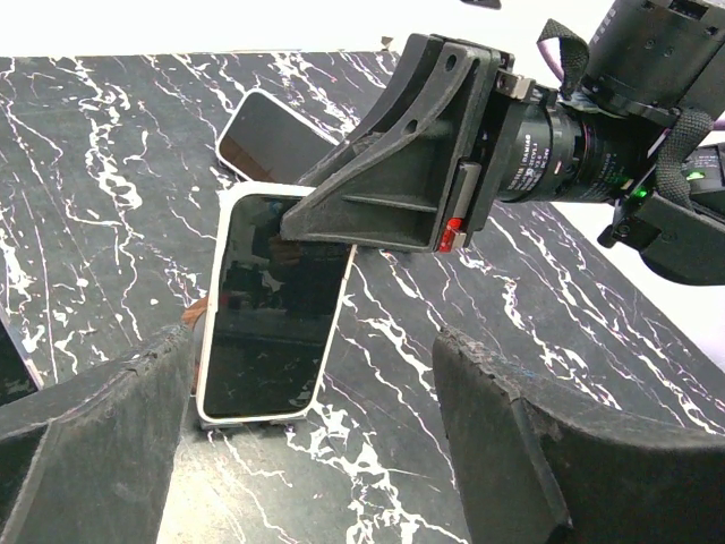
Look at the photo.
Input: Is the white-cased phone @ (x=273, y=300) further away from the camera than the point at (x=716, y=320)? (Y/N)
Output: N.
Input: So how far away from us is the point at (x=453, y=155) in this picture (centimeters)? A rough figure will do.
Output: Maybe 24 centimeters.
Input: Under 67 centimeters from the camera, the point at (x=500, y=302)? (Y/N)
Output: Y.
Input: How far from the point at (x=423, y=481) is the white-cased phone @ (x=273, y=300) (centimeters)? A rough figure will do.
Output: About 18 centimeters apart.
